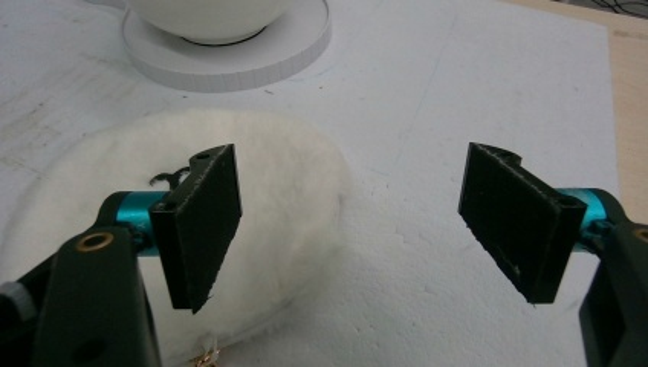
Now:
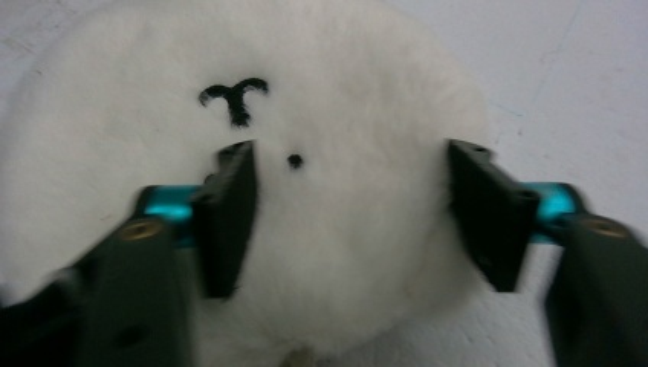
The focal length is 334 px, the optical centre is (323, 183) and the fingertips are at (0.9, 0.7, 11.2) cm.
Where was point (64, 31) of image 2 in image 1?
[61, 153]
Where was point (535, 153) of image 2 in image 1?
[398, 198]
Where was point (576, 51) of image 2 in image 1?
[422, 129]
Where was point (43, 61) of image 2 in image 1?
[43, 173]
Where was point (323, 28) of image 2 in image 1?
[234, 132]
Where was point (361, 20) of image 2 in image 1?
[258, 124]
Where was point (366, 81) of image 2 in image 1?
[263, 160]
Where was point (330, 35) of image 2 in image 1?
[239, 136]
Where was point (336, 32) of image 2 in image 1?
[242, 133]
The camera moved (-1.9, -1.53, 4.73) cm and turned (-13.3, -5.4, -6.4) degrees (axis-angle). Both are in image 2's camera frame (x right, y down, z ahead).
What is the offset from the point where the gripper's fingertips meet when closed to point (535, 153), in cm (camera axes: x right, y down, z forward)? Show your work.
In image 1: (398, 198)
Lens distortion: small
Corrected for the turn = (398, 198) rotated by (13.3, 5.4, 6.4) degrees = (435, 130)
Disparity in x = 435 - 535 = -100 px
Pixels from centre = 435 - 323 = 112 px
Depth = (focal length * move right - pixels from centre * move ahead) / disparity = (334 * (-1.9) - 112 * 4.73) / (-100) = (-634.6 - 529.76) / (-100) = -1164.36 / (-100) = 11.6 cm
Right of the camera = (x - centre x) * depth / focal length = (535 - 323) * 11.6 / 334 = 7.4 cm
Down from the camera = (y - centre y) * depth / focal length = (153 - 183) * 11.6 / 334 = -1.0 cm
Offset = (right, down, depth) - fingertips = (7.4, -1.0, 11.6) - (0.9, 0.7, 11.2) = (6.5, -1.7, 0.4) cm
Between the fingers? no
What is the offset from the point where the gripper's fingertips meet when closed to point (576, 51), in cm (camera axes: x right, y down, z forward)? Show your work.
In image 1: (422, 129)
Lens distortion: small
Corrected for the turn = (422, 129) rotated by (13.3, 5.4, 6.4) degrees = (476, 56)
Disparity in x = 476 - 576 = -100 px
Pixels from centre = 476 - 323 = 153 px
Depth = (focal length * move right - pixels from centre * move ahead) / disparity = (334 * (-1.9) - 153 * 4.73) / (-100) = (-634.6 - 723.69) / (-100) = -1358.29 / (-100) = 13.6 cm
Right of the camera ~ 10.5 cm
Down from the camera ~ -5.4 cm
Offset = (right, down, depth) - fingertips = (10.5, -5.4, 13.6) - (0.9, 0.7, 11.2) = (9.6, -6.1, 2.4) cm
Between the fingers? no
